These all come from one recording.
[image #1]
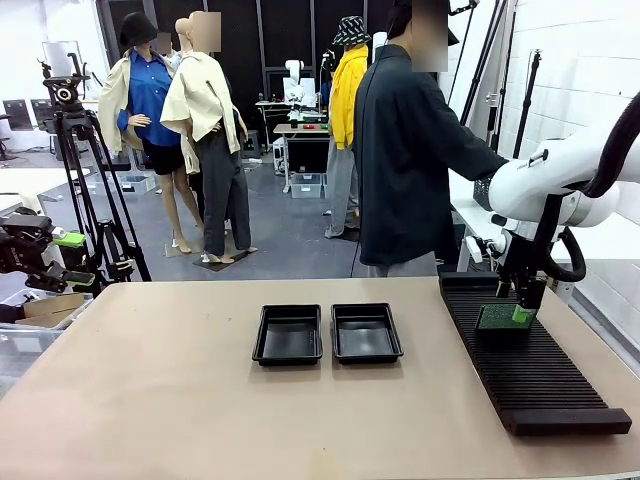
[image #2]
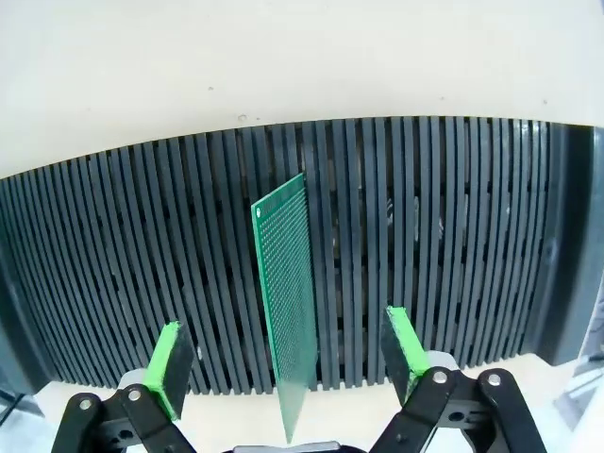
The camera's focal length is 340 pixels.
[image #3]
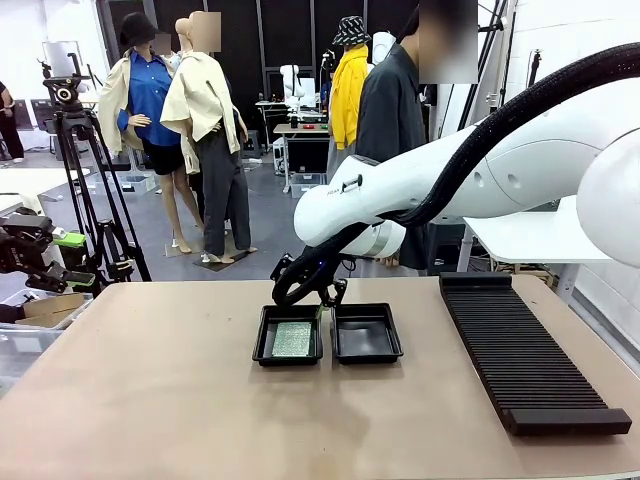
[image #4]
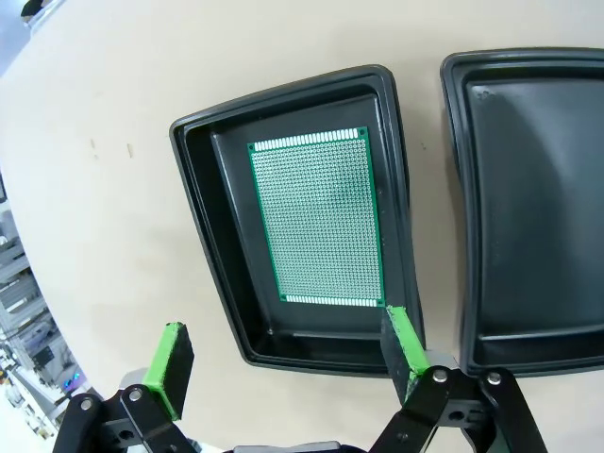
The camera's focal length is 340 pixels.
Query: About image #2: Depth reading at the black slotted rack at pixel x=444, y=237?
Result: The black slotted rack at pixel x=444, y=237 has a depth from the camera of 7.6 inches.
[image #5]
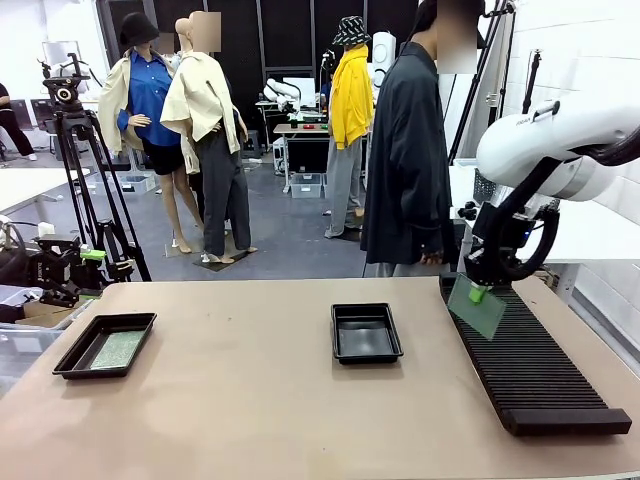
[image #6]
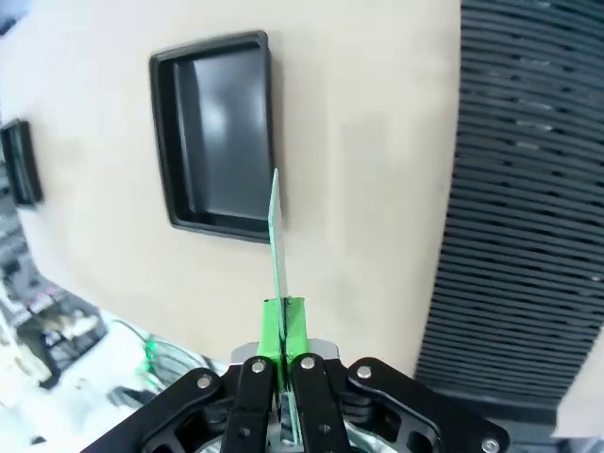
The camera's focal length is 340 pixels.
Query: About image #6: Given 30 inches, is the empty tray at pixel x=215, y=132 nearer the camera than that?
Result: yes
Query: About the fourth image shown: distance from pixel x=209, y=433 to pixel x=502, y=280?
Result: The actual distance between pixel x=209, y=433 and pixel x=502, y=280 is close to 16.1 inches.
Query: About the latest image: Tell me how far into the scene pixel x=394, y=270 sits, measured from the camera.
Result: In camera coordinates, pixel x=394, y=270 has a depth of 12.2 inches.
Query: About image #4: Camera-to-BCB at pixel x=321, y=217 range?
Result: In camera coordinates, the BCB at pixel x=321, y=217 has a depth of 8.6 inches.
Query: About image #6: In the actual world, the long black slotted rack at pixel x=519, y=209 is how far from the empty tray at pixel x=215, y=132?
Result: The 3D distance between the long black slotted rack at pixel x=519, y=209 and the empty tray at pixel x=215, y=132 comes to 11.3 inches.
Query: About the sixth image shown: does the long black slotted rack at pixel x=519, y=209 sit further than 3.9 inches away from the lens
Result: yes
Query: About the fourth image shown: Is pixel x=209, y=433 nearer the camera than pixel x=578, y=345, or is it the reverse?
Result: In the comparison between pixel x=209, y=433 and pixel x=578, y=345, the closer to the camera is pixel x=578, y=345.
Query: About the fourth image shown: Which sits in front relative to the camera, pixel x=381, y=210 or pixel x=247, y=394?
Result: Out of pixel x=381, y=210 and pixel x=247, y=394, closest to the camera is pixel x=381, y=210.
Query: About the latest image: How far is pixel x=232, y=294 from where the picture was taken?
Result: Relative to the camera, pixel x=232, y=294 sits at a depth of 16.1 inches.
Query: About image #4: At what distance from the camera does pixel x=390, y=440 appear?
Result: The range from the camera to pixel x=390, y=440 is 2.8 inches.
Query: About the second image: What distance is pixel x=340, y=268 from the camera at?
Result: The camera sees pixel x=340, y=268 at a depth of 7.9 inches.
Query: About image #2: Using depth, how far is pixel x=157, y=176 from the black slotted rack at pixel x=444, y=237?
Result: Straight-line distance, pixel x=157, y=176 to the black slotted rack at pixel x=444, y=237: 6.7 inches.
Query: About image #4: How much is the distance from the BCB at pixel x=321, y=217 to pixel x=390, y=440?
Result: A string stretched from the BCB at pixel x=321, y=217 to pixel x=390, y=440 would measure 6.3 inches.
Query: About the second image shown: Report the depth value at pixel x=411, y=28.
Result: From where the picture was taken, pixel x=411, y=28 is about 6.8 inches away.
